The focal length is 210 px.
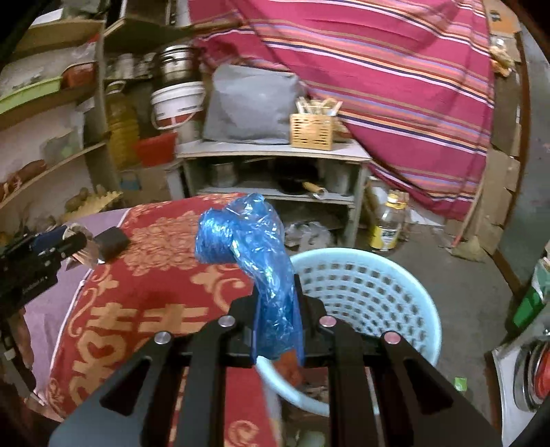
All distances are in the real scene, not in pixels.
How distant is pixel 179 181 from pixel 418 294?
91.6 cm

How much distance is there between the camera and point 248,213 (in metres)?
0.153

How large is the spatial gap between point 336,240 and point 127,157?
1183mm

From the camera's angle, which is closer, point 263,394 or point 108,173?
point 263,394

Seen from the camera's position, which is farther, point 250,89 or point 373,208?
point 373,208

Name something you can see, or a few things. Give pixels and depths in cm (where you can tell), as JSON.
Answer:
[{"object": "glass bottle", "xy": [388, 223]}, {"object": "light-blue mesh basket", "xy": [378, 285]}, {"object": "twisted blue plastic bag", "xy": [237, 237], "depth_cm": 14.0}]

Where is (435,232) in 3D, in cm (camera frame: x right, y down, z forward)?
(114.1, 5.0, 119.7)

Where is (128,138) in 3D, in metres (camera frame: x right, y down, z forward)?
(-0.776, -0.462, 0.845)

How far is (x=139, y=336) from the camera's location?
211 millimetres

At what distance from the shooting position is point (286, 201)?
3.775 ft

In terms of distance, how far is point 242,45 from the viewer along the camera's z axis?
789 millimetres

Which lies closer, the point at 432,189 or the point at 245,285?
the point at 245,285

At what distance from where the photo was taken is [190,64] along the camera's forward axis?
77.2 cm

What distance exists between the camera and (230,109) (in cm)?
78.0

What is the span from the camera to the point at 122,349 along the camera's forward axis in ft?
0.616

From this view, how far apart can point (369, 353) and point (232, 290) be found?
24.4 centimetres

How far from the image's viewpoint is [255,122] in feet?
2.556

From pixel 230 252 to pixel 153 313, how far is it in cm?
20.3
